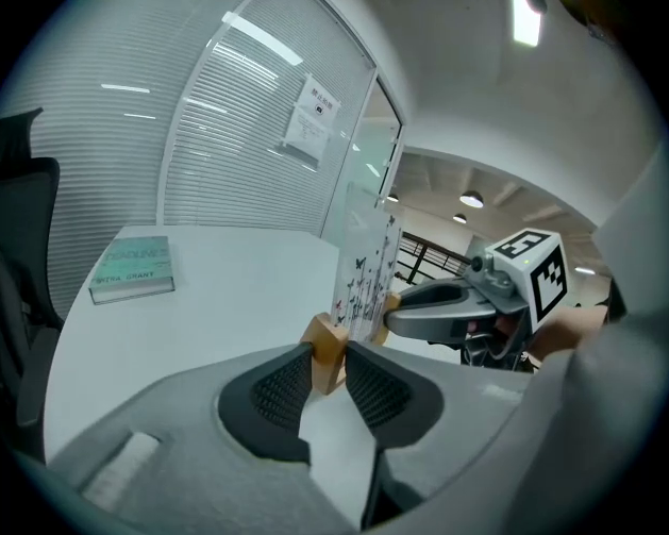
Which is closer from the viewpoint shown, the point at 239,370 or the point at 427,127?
the point at 239,370

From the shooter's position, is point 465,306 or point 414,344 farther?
point 414,344

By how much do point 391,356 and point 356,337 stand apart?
0.146 feet

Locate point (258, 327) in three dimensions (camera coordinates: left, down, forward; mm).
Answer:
(131, 104, 254)

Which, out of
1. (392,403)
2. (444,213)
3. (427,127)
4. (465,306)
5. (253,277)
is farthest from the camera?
(444,213)

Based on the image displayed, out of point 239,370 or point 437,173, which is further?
point 437,173

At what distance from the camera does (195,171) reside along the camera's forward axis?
0.478 m

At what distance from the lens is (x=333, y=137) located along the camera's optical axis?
0.937 meters

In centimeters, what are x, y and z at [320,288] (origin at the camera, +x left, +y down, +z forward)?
(3.9, 6.0, 44.5)

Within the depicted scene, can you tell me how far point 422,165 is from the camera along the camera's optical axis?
3617mm

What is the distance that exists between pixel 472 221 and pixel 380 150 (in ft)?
14.441

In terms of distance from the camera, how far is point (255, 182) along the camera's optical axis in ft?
2.360

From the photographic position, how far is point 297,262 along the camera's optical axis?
0.560m

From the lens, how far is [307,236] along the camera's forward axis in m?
0.968

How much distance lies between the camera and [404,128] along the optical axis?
159.8 centimetres

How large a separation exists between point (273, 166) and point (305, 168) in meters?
0.234

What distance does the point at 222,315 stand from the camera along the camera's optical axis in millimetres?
244

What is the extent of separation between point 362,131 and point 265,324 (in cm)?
162.4

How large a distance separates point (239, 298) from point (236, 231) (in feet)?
1.625

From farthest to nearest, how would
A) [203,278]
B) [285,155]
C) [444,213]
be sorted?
[444,213] > [285,155] > [203,278]

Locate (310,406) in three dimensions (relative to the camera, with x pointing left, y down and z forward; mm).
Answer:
(29, 170, 159)

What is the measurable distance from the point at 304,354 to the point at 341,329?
0.030 meters

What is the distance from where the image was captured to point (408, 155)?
350.8 cm
